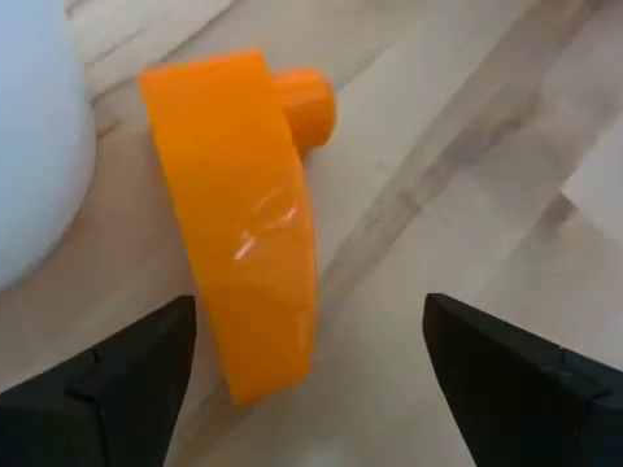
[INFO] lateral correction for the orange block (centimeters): left by 1.9
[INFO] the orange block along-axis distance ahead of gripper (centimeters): 0.9
